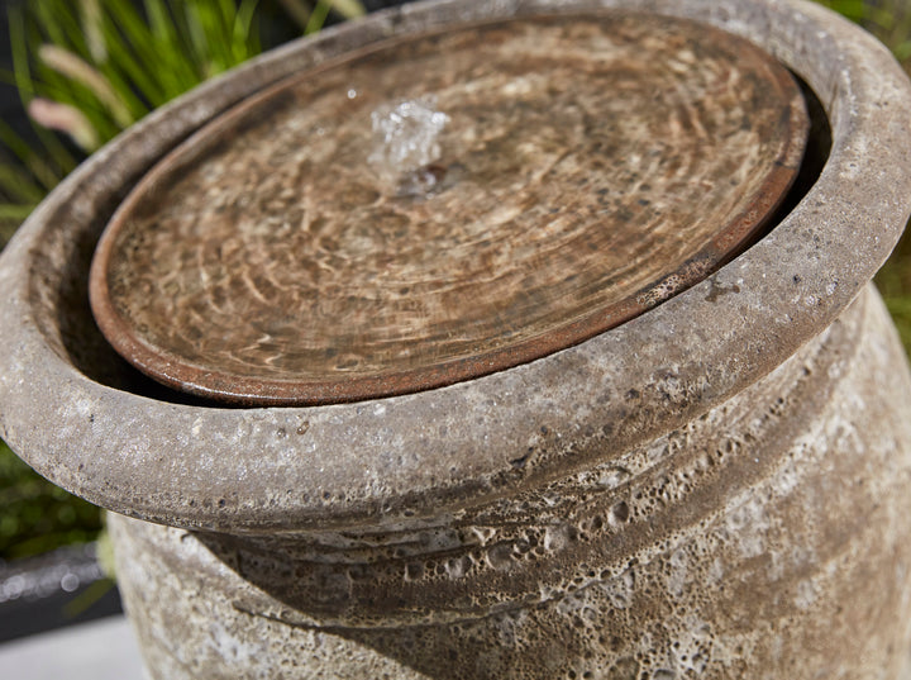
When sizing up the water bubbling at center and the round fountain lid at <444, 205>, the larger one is the round fountain lid.
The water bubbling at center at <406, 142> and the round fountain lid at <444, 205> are 62 mm apart.
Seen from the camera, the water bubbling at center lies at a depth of 724 mm.
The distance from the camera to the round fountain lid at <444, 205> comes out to 679 mm.
